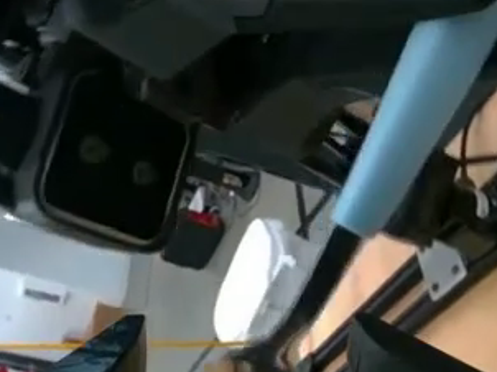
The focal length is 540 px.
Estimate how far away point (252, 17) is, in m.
0.101
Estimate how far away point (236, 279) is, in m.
2.040
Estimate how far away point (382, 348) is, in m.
0.091
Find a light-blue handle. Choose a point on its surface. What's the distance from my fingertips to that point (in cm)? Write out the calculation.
Where the fingertips would meet: pixel (258, 333), depth ≈ 11.0 cm
Light-blue handle: pixel (451, 43), depth ≈ 8.6 cm
Forward = object depth − fingertip depth = 8.6 − 11.0 = -2.4 cm
Right of the fingertips ≈ 3.0 cm
Down from the fingertips ≈ -5.1 cm
Straight-line distance = √(forward² + right² + down²) = √((-2.4)² + 3.0² + (-5.1)²) = 6.4 cm
